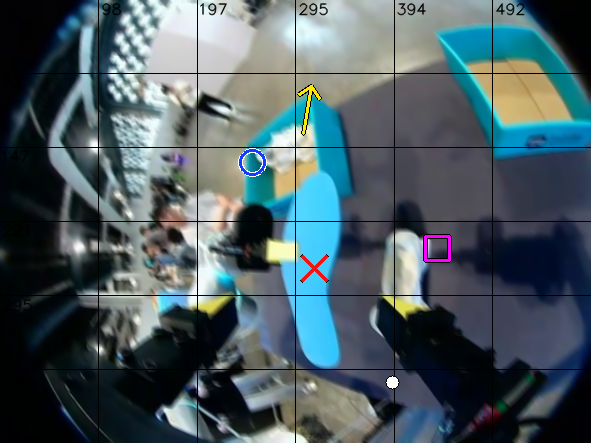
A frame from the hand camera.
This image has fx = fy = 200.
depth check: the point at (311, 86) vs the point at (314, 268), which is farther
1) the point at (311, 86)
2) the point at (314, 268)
1
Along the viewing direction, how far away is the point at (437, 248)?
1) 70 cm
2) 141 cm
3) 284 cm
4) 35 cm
4
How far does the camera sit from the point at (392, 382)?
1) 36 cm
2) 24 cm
1
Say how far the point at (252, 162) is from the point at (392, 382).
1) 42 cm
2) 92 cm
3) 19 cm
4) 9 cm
2
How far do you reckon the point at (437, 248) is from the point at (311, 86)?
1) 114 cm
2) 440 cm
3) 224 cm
3
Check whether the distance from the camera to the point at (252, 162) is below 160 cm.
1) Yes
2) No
1
